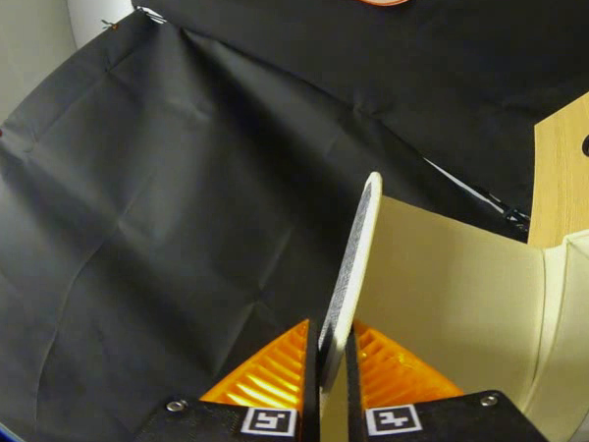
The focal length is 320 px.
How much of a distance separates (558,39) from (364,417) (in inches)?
32.11

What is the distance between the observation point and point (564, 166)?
0.383m

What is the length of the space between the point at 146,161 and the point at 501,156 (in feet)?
3.380

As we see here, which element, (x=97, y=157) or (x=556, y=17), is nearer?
(x=556, y=17)

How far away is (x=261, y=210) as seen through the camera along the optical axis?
2.528ft

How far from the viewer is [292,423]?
69 millimetres

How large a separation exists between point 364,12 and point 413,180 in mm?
535

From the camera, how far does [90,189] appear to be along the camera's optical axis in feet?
2.462

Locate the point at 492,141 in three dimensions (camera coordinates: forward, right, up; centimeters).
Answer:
(79.5, 58.2, 25.7)

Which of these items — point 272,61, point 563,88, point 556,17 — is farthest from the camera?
point 272,61

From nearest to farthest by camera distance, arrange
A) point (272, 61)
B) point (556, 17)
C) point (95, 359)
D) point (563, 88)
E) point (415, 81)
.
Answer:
1. point (556, 17)
2. point (563, 88)
3. point (95, 359)
4. point (415, 81)
5. point (272, 61)

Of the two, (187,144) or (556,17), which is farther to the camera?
(187,144)

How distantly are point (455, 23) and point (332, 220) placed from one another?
631 mm

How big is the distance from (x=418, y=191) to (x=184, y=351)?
76.2cm

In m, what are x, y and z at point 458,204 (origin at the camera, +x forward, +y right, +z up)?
(0.842, 0.471, 0.045)

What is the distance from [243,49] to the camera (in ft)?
2.988

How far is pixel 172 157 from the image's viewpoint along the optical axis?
0.786 m

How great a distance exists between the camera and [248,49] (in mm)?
902

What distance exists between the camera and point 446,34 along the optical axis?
0.573 m

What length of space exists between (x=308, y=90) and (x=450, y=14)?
479mm

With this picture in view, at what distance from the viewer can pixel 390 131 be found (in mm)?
915

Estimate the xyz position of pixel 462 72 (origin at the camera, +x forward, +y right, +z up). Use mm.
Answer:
(647, 419, 424)

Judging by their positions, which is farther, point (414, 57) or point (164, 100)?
point (164, 100)
